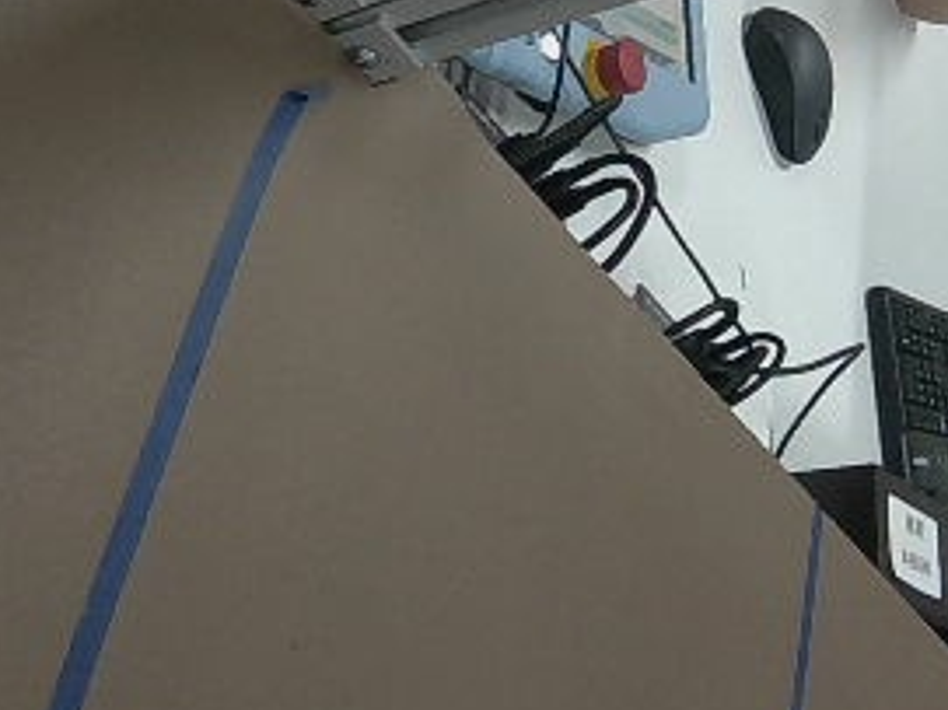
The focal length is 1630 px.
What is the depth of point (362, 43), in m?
0.540
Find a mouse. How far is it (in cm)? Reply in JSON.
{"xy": [792, 71], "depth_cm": 108.9}
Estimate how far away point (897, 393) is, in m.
1.168
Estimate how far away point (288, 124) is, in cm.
52.3
